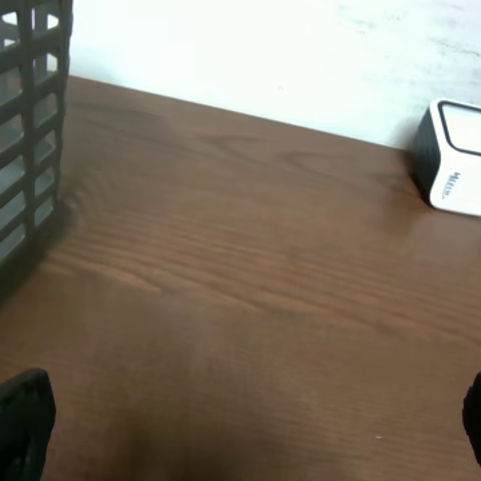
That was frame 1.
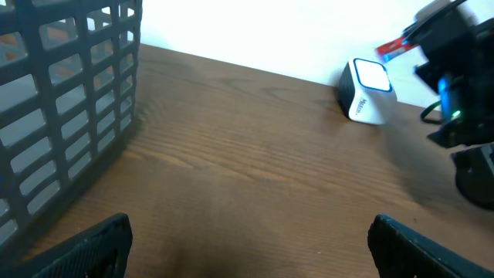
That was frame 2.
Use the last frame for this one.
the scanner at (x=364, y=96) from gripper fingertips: 429 mm
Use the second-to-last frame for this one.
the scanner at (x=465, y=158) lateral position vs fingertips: right: 217 mm
